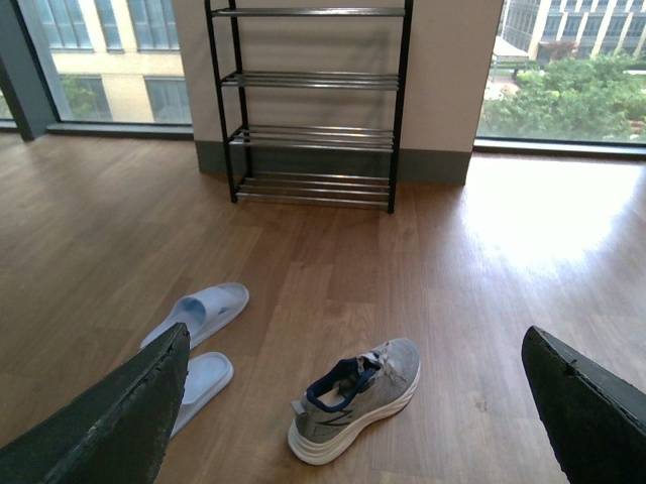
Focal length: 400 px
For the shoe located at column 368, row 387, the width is 4.0 in.
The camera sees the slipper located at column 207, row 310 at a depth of 30.6 in.
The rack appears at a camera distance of 54.1 in.
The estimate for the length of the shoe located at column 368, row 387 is 10.3 in.
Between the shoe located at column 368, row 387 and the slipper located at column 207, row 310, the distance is 13.7 in.
